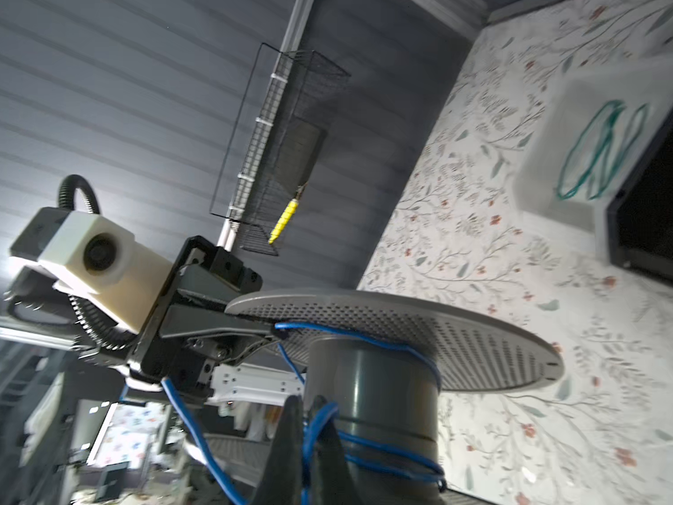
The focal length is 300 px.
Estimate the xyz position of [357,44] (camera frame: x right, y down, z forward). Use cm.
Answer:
(4.3, -43.3, 65.7)

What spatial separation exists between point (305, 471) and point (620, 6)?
63.3 centimetres

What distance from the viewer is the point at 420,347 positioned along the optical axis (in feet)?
0.506

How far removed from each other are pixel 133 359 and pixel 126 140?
23.67 inches

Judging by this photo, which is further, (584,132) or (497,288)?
(497,288)

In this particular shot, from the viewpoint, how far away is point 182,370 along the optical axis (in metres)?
0.205

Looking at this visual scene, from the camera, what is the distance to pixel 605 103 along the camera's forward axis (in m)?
0.376

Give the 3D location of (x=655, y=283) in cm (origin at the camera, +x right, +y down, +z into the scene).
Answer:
(31.4, 2.8, 33.2)

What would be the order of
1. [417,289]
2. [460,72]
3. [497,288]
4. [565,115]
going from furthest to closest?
1. [460,72]
2. [417,289]
3. [497,288]
4. [565,115]

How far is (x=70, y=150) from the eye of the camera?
1.884ft

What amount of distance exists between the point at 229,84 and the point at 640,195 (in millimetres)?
662

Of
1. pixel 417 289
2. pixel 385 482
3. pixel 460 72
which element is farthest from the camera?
pixel 460 72

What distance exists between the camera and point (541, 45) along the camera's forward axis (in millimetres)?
522

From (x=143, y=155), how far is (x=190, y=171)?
4.01 inches

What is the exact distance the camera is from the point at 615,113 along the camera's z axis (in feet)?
1.118

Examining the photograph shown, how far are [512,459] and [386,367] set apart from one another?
35.7cm

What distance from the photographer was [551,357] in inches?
5.29

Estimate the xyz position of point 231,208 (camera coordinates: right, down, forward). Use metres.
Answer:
(-0.255, -0.100, 0.693)

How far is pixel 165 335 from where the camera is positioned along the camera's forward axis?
180 millimetres

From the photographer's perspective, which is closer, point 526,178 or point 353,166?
point 526,178

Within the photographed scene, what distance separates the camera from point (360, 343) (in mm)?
163

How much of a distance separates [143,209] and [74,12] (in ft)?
1.191

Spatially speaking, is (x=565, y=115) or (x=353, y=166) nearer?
(x=565, y=115)
